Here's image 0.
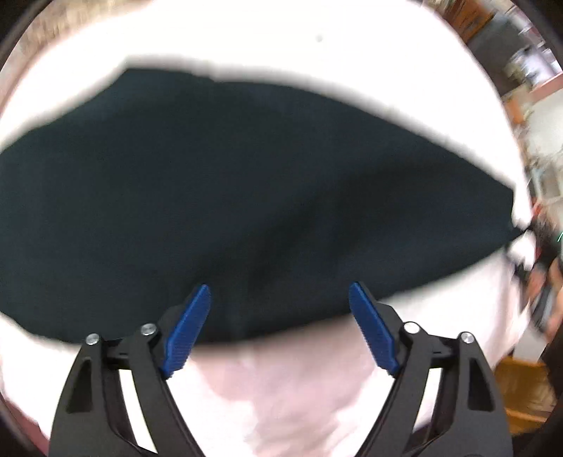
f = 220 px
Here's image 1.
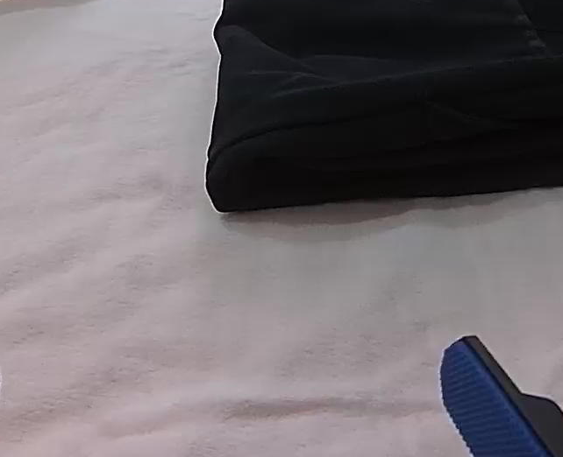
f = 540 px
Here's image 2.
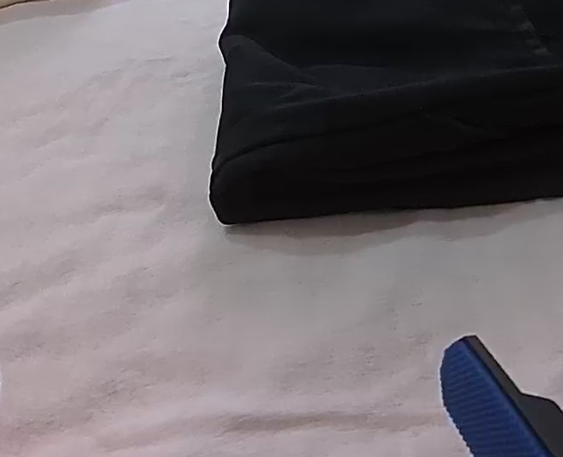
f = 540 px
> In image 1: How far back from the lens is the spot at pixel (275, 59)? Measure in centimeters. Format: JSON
{"answer_cm": 30.5}
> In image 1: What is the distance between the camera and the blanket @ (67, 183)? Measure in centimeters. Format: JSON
{"answer_cm": 29.9}
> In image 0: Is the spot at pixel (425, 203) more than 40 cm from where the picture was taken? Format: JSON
{"answer": false}
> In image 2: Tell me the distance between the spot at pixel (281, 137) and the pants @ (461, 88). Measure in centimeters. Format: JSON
{"answer_cm": 9.1}
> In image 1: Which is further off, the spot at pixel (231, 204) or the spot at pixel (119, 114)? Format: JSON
{"answer": "spot at pixel (119, 114)"}
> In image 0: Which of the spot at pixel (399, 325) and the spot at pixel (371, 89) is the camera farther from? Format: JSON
{"answer": "spot at pixel (371, 89)"}
